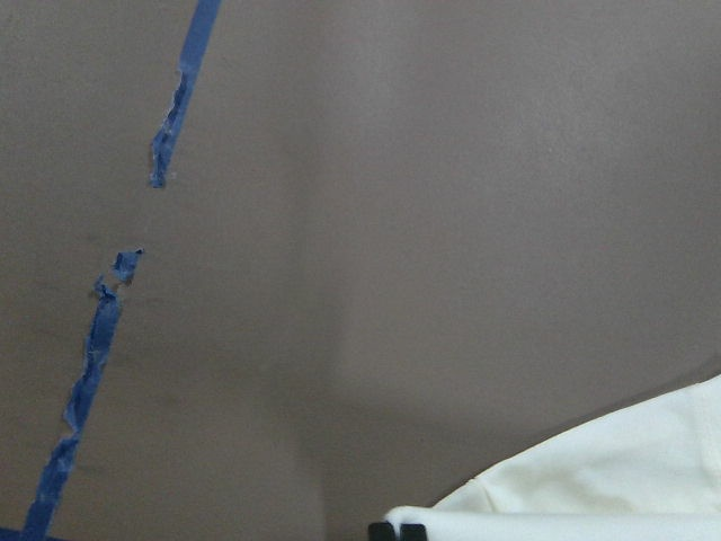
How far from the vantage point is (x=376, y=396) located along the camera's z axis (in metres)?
0.22

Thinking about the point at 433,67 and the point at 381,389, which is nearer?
the point at 381,389

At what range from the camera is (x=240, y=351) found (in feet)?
0.70

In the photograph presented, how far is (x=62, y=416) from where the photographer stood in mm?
200

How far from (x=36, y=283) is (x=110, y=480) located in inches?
3.26

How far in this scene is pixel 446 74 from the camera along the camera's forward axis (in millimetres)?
252

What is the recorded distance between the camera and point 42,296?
8.18 inches

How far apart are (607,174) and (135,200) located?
21.6 cm

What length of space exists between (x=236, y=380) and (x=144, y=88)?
13.4cm

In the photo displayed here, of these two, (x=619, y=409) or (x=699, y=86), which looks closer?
(x=619, y=409)

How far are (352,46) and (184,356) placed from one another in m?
0.16

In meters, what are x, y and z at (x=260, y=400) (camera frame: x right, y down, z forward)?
(-0.040, 0.051, 0.210)

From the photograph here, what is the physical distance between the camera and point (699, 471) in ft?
0.74

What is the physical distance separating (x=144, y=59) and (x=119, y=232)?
8.1cm

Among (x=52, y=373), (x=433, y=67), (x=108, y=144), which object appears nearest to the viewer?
(x=52, y=373)

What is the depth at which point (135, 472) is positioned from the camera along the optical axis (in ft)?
0.65

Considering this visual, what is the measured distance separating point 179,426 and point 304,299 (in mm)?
70

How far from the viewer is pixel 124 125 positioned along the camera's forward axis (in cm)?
22.6

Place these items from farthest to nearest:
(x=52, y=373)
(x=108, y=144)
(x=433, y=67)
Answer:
(x=433, y=67) > (x=108, y=144) > (x=52, y=373)

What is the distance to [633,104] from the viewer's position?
0.26 m

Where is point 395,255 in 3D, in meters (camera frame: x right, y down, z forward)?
(0.015, -0.008, 0.230)

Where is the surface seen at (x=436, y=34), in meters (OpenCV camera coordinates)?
(0.037, -0.117, 0.256)
